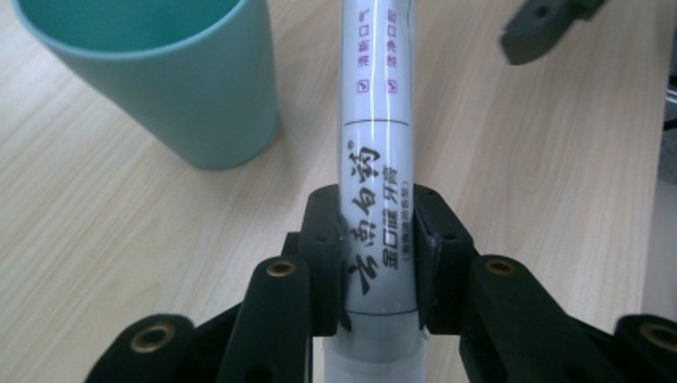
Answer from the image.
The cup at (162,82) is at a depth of 0.123 m.
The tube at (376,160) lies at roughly 0.090 m from the camera.
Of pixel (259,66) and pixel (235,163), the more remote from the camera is pixel (235,163).
